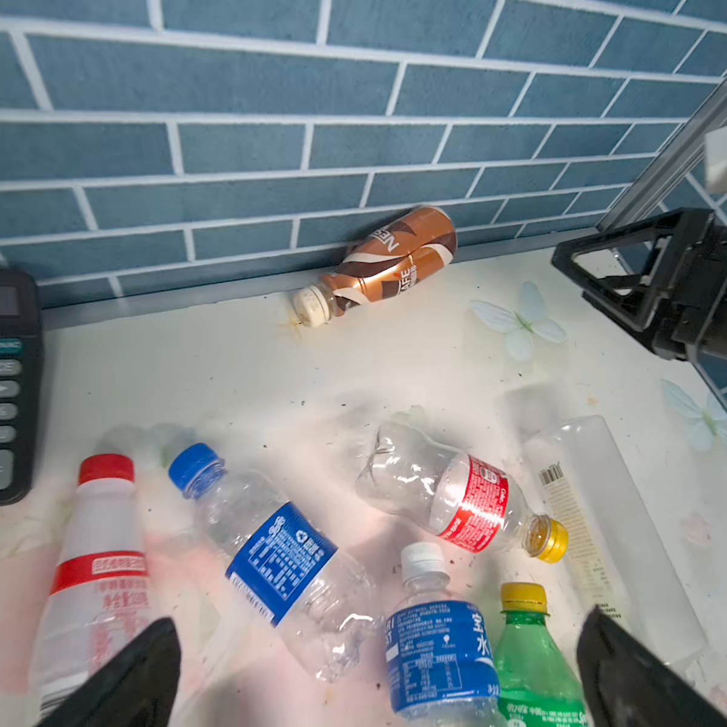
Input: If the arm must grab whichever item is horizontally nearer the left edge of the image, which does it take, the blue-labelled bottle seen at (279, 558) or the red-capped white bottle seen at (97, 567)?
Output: the red-capped white bottle
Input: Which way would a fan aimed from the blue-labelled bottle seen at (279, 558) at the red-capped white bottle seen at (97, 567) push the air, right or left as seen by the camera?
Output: left
